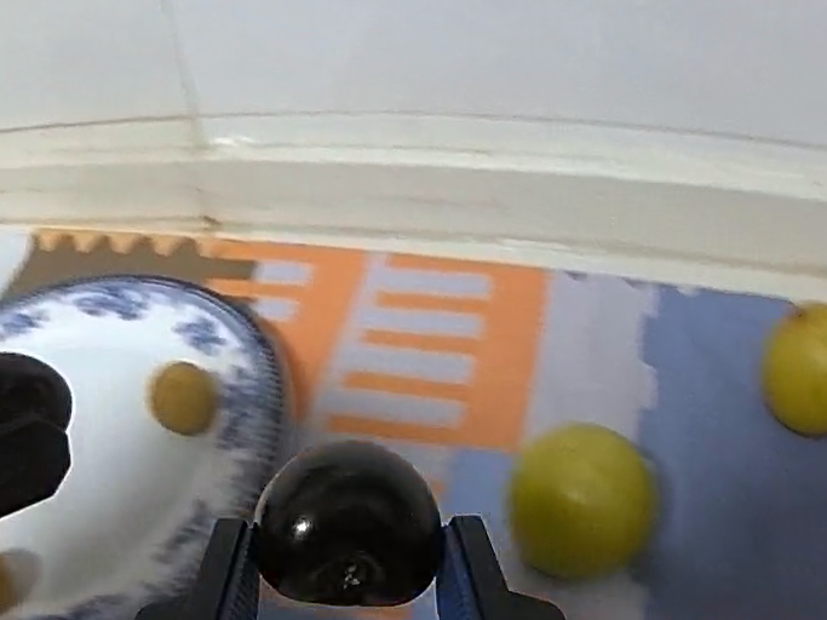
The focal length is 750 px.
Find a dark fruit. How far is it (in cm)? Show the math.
Location: (345, 523)
Edge pixels: (256, 523), (440, 523)
Span in pixels = 440 - 256 = 184 px
Physical span ≈ 2.9 cm
Depth = focal length * physical span / span in pixels = 750 * 2.9 / 184 = 11.8 cm
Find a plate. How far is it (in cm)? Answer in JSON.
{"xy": [137, 507], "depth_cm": 27.1}
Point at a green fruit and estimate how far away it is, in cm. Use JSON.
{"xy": [580, 480], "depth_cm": 20.9}
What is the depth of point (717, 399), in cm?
27.4
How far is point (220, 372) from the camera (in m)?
0.313
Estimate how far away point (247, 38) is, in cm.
35.1
